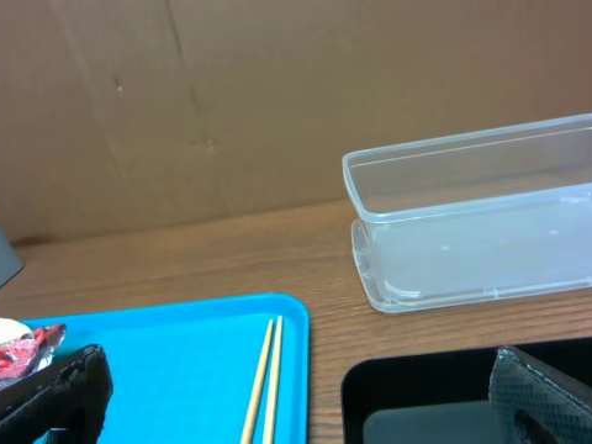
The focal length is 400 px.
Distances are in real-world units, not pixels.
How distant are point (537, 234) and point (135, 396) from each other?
0.37m

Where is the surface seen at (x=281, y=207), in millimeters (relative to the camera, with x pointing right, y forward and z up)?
(-23, 651, 23)

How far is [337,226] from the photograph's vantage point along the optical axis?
562 millimetres

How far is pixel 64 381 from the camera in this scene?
7.8cm

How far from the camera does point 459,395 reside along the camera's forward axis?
278 mm

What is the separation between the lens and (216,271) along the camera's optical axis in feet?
1.68

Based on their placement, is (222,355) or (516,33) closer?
(222,355)

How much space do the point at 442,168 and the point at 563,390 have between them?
0.45 metres

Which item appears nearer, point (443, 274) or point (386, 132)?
point (443, 274)

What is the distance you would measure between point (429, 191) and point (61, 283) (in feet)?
1.67

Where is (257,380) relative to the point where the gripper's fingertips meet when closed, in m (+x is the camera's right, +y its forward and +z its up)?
(-0.032, 0.233, -0.095)

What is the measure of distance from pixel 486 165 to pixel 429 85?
0.490 feet

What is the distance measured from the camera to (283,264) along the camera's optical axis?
498mm

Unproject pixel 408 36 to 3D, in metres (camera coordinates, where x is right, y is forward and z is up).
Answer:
(0.151, 0.530, 0.248)

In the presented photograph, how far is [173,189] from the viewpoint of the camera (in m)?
0.64

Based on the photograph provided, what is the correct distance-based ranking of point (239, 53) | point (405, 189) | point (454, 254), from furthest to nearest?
1. point (239, 53)
2. point (405, 189)
3. point (454, 254)

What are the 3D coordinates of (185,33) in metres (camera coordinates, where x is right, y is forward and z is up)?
(-0.147, 0.533, 0.252)

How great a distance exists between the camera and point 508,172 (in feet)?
1.61

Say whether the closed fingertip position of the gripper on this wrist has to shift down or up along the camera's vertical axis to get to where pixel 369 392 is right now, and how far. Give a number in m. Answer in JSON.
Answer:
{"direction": "down", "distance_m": 0.086}

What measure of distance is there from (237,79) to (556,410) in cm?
55.6

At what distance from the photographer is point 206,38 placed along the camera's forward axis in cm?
53.5

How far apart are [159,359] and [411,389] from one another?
23.1 centimetres

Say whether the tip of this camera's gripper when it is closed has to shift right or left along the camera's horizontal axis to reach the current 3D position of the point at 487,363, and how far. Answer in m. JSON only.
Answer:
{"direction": "right", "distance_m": 0.129}

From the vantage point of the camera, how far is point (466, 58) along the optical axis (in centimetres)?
54.2

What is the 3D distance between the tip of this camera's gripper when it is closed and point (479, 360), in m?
0.22

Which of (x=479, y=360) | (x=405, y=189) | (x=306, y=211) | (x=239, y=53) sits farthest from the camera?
(x=306, y=211)

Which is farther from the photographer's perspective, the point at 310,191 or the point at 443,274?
the point at 310,191
